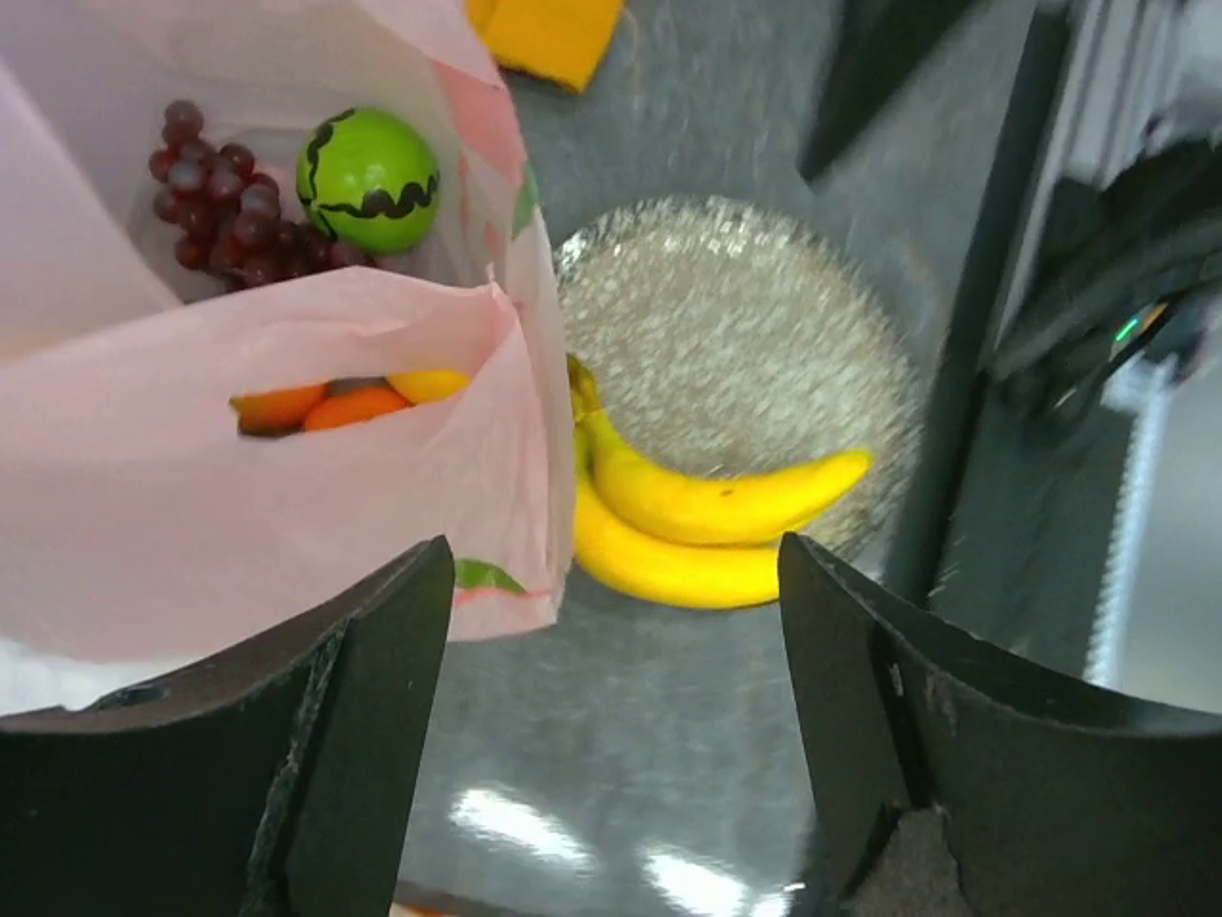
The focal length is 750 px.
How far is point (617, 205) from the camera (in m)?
0.52
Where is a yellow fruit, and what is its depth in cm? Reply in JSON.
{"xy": [659, 572], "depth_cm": 40.1}
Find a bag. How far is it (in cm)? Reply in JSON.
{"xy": [167, 535], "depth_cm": 25.6}
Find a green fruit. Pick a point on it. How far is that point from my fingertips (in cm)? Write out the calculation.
Where the fingertips would meet: at (613, 555), depth ≈ 14.9 cm
Green fruit: at (367, 170), depth ≈ 41.8 cm
Forward = object depth − fingertip depth = 41.8 − 14.9 = 26.9 cm
Right of the fingertips ≈ -14.1 cm
Down from the fingertips ≈ -18.2 cm
Straight-line distance = √(forward² + right² + down²) = √(26.9² + (-14.1)² + (-18.2)²) = 35.4 cm
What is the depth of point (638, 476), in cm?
40.1
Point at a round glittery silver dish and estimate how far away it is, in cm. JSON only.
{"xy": [739, 348], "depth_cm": 49.6}
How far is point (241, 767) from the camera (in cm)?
6.7
